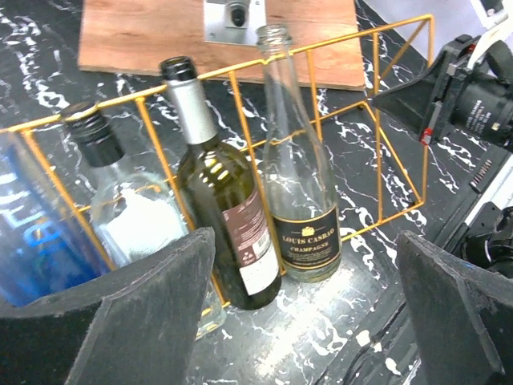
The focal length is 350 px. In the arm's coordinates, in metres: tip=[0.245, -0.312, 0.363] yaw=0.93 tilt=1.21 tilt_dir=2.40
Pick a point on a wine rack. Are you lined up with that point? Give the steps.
Wine rack: pixel (24, 128)
Where the gripper would land, going straight down: (246, 280)
Offset right in the image ≈ -0.185 m
Offset up in the image ≈ 0.099 m
Image right, in the arm's axes = (cos(yaw), sin(yaw)) = (cos(0.93), sin(0.93)) = (0.598, 0.802)
Image up, in the arm's axes = (-sin(yaw), cos(yaw)) = (-0.802, 0.598)
Move = offset right × image right + offset up × image up = -0.185 × (0.598, 0.802) + 0.099 × (-0.802, 0.598) = (-0.190, -0.089) m
Target = tip + move = (0.245, -0.312) + (-0.190, -0.089) = (0.055, -0.401) m
Distance to move = √((-0.190)² + (-0.089)²) = 0.210 m
Lined up (within 0.02 m)? 0.210 ≥ 0.02, so no
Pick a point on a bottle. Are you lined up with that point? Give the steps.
Bottle: pixel (215, 176)
Where the gripper would land, going straight down: (246, 280)
Offset right in the image ≈ -0.042 m
Offset up in the image ≈ 0.086 m
Image right, in the arm's axes = (cos(yaw), sin(yaw)) = (cos(0.93), sin(0.93)) = (0.598, 0.802)
Image up, in the arm's axes = (-sin(yaw), cos(yaw)) = (-0.802, 0.598)
Move = offset right × image right + offset up × image up = -0.042 × (0.598, 0.802) + 0.086 × (-0.802, 0.598) = (-0.094, 0.018) m
Target = tip + move = (0.245, -0.312) + (-0.094, 0.018) = (0.151, -0.294) m
Distance to move = √((-0.094)² + 0.018²) = 0.096 m
Lined up (within 0.02 m)? 0.096 ≥ 0.02, so no
